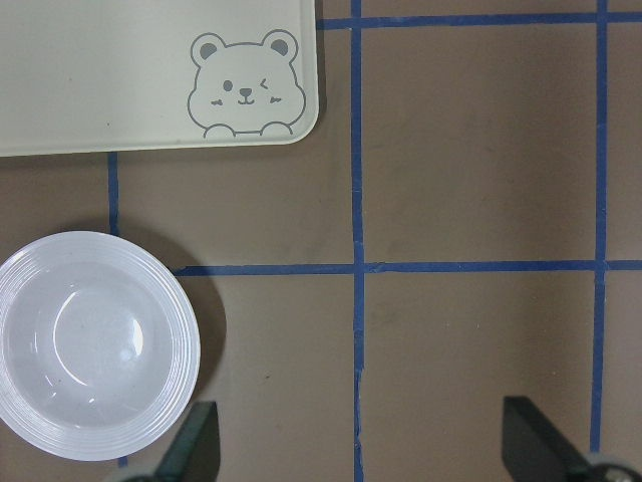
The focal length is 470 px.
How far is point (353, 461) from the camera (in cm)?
48.2
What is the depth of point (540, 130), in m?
0.45
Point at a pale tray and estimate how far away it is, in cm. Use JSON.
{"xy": [100, 80], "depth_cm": 45.7}
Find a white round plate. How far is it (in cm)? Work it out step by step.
Position in the image: (90, 356)
Endpoints: (100, 233), (100, 460)
Apparent size = 460 - 233 = 227 px
Actual size: about 22.7 cm
Depth = focal length * actual size / apparent size = 470 * 22.7 / 227 = 47.0 cm
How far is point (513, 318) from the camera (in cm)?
46.6
